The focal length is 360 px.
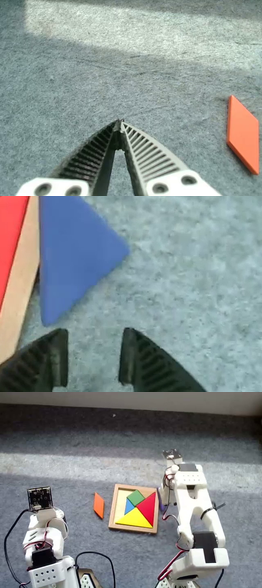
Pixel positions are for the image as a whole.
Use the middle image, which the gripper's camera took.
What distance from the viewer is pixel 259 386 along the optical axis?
0.586ft

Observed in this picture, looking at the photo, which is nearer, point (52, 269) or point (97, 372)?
point (52, 269)

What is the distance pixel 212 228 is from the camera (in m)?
0.140

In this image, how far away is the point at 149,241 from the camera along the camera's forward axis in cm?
14.1

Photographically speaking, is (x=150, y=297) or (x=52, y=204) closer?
(x=52, y=204)

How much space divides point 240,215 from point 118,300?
0.190ft

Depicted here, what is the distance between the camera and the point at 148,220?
5.38 inches

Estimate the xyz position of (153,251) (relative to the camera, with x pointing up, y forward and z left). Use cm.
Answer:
(1.7, 14.3, -0.9)

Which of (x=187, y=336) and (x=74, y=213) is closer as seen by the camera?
(x=74, y=213)

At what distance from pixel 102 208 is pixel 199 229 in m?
0.039

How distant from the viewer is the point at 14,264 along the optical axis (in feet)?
0.432

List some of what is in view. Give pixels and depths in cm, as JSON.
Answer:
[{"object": "blue-purple triangle", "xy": [72, 241], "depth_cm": 12.5}]

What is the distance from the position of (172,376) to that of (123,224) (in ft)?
0.199

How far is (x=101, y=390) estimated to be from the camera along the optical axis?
17.2cm

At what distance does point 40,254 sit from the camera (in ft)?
0.410

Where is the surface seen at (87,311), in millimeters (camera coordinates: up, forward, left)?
(-8, 153, 19)

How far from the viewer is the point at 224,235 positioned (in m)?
0.142

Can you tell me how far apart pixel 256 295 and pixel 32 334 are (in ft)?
0.320
